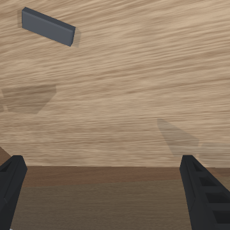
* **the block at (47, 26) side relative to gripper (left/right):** left
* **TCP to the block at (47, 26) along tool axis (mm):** 142
